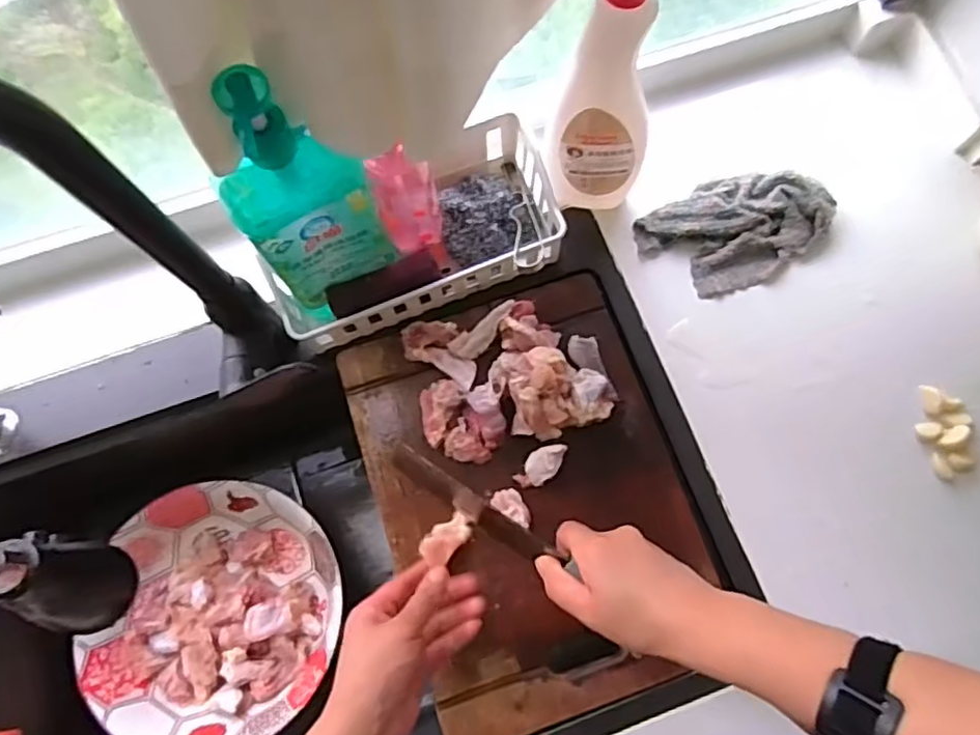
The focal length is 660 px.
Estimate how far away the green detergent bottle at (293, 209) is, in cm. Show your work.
Edges: (214, 78), (370, 273)
Actual size ≈ 19.1 cm
Apparent size = √((370 − 214)² + (273 − 78)²) = 250 px
Depth = focal length × actual size ÷ apparent size = 660 × 19.1 ÷ 250 = 50.4 cm
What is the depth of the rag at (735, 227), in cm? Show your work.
Edges: (639, 255), (832, 196)
Actual size ≈ 19.8 cm
Apparent size = √((832 − 639)² + (255 − 196)²) = 202 px
Depth = focal length × actual size ÷ apparent size = 660 × 19.8 ÷ 202 = 64.7 cm
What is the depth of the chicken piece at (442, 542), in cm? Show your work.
Edges: (465, 515), (426, 562)
Actual size ≈ 5.2 cm
Apparent size = √((465 − 426)² + (562 − 515)²) = 61 px
Depth = focal length × actual size ÷ apparent size = 660 × 5.2 ÷ 61 = 56.3 cm
